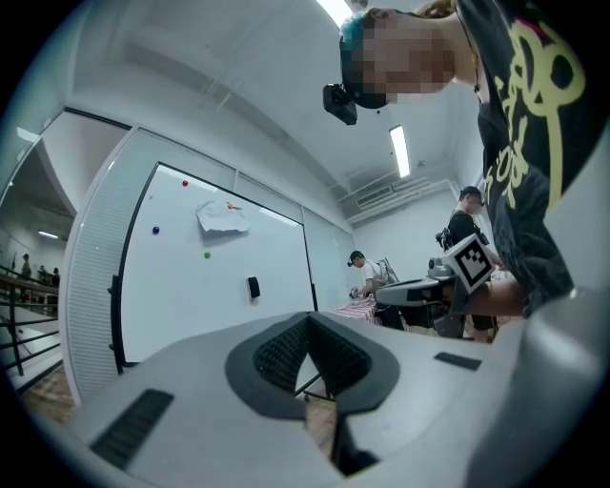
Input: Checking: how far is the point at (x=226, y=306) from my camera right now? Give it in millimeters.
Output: 593 millimeters
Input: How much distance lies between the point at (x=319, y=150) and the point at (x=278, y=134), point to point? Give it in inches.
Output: 34.7 inches
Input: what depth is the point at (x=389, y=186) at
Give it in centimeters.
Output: 339.9 centimeters
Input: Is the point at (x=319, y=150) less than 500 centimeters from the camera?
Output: yes
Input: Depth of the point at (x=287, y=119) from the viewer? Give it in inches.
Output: 78.8 inches
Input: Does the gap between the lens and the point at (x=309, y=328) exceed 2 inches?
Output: yes
